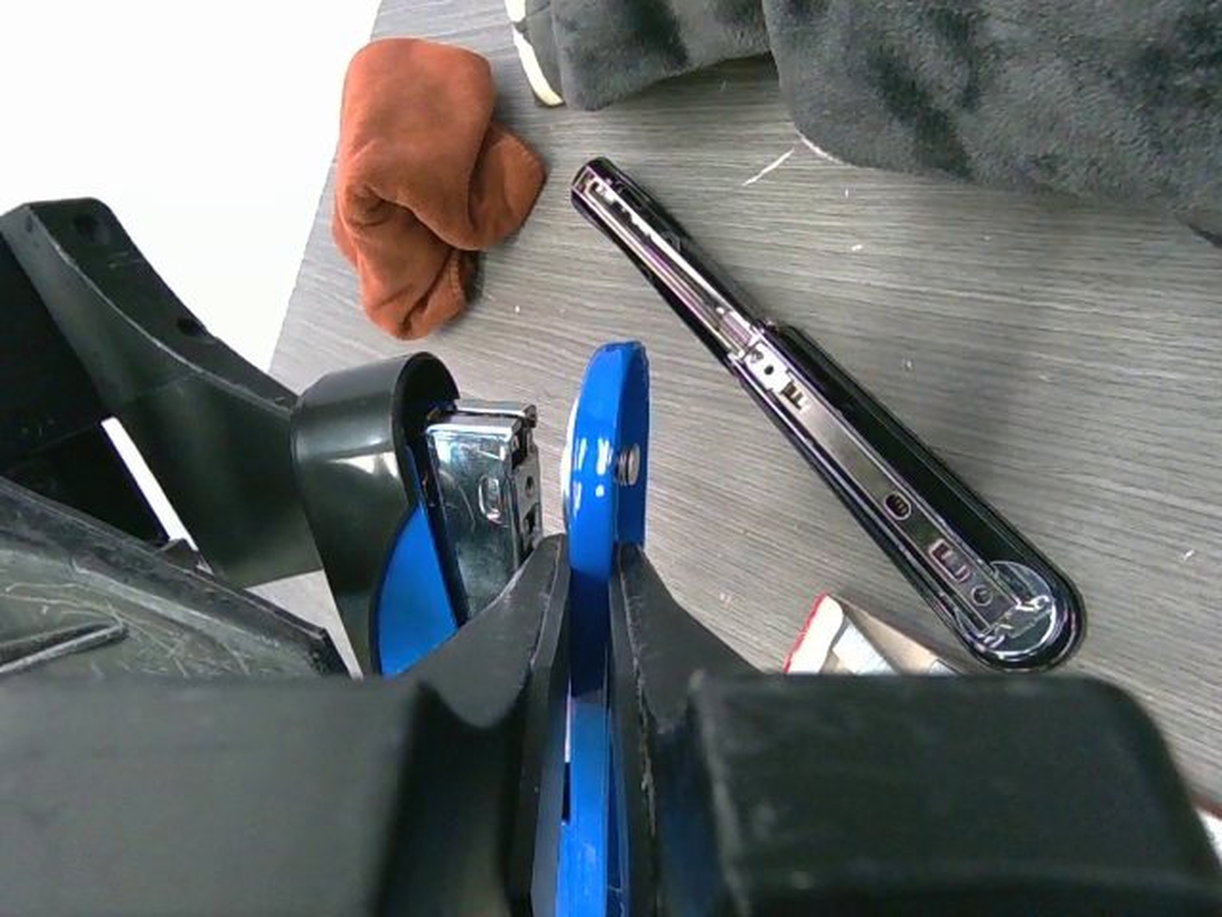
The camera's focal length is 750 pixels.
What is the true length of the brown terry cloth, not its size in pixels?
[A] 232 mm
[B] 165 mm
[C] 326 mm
B
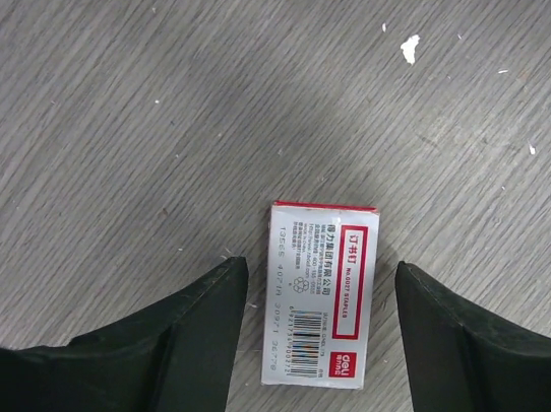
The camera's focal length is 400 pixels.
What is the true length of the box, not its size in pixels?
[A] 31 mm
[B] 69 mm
B
